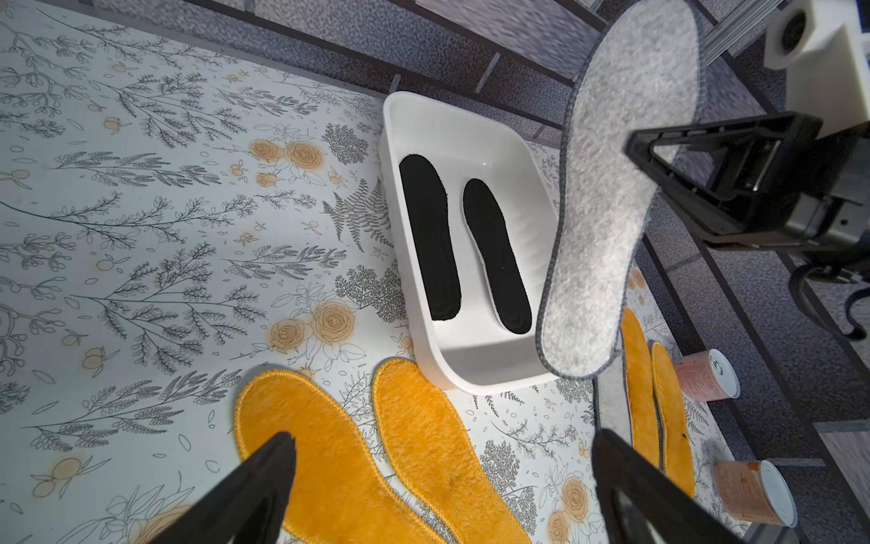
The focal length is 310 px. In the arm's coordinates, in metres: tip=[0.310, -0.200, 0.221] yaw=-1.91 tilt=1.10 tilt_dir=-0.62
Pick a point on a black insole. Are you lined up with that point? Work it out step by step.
Black insole: at (421, 182)
Where the gripper would land if it went straight down: (322, 463)
Error right in the image ~ 0.069 m
Error up in the image ~ 0.309 m
Image right, in the arm's axes = (cos(yaw), sin(yaw)) = (cos(-1.91), sin(-1.91)) = (-0.333, -0.943)
Image up, in the arm's axes = (-sin(yaw), cos(yaw)) = (0.943, -0.333)
Move = error right * image right + error up * image up = 0.069 * (-0.333, -0.943) + 0.309 * (0.943, -0.333) = (0.268, -0.168) m
Target = tip + move = (0.310, -0.200) + (0.268, -0.168) = (0.578, -0.368) m
Distance to move = sqrt(0.268**2 + (-0.168)**2) = 0.316 m
Lined up (within 0.02 m)? 0.316 >= 0.02, so no
